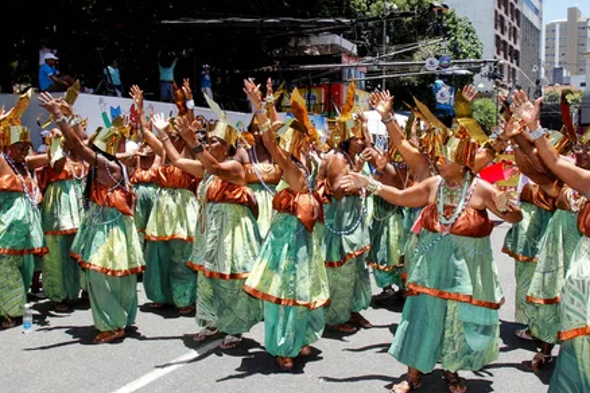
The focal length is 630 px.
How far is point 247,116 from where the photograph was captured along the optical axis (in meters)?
16.8

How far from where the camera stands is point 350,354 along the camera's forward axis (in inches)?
216

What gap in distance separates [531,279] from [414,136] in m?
1.76

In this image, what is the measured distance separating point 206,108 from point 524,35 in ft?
229

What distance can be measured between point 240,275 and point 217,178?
935 millimetres

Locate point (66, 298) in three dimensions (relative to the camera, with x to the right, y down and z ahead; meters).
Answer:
(-2.55, 1.14, 7.13)

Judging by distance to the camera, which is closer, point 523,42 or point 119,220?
point 119,220

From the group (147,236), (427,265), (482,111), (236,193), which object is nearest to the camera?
(427,265)

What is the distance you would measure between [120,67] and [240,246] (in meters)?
14.8

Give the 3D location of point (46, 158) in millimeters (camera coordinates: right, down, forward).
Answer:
(-2709, -418, 6998)

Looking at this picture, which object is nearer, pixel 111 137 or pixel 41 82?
pixel 111 137

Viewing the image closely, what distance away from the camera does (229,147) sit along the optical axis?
5.84m

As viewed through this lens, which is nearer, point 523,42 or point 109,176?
point 109,176

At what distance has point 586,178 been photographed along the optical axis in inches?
153

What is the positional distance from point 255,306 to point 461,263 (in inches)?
85.2

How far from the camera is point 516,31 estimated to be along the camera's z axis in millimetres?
70178

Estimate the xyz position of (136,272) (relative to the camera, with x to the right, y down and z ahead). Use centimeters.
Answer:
(-145, 70, 585)

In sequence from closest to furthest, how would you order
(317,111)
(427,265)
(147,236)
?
(427,265)
(147,236)
(317,111)

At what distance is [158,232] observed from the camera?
7.04 metres

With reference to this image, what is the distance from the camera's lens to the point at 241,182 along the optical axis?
575 centimetres

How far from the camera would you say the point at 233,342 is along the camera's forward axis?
566 centimetres

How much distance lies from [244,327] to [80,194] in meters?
3.03

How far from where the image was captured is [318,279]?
17.1 feet
